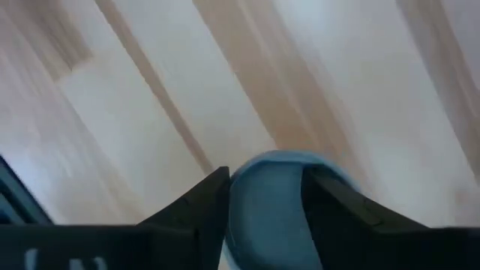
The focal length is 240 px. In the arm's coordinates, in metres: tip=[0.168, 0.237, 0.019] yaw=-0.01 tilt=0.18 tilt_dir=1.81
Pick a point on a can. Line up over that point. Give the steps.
Can: pixel (274, 202)
Where the gripper would land: (266, 178)
Offset right in the image ≈ 0.003 m
Offset up in the image ≈ -0.010 m
Image right, in the arm's axes = (cos(yaw), sin(yaw)) = (cos(-0.01), sin(-0.01)) = (1.000, -0.010)
Image up, in the arm's axes = (-sin(yaw), cos(yaw)) = (0.010, 1.000)
Move = offset right * image right + offset up * image up = 0.003 * (1.000, -0.010) + (-0.010) * (0.010, 1.000) = (0.003, -0.010) m
Target = tip + move = (0.168, 0.237) + (0.003, -0.010) = (0.171, 0.227) m
Length of the move = sqrt(0.003^2 + (-0.010)^2) = 0.010 m
Lined up to begin with (within 0.02 m)? 0.010 < 0.02, so yes
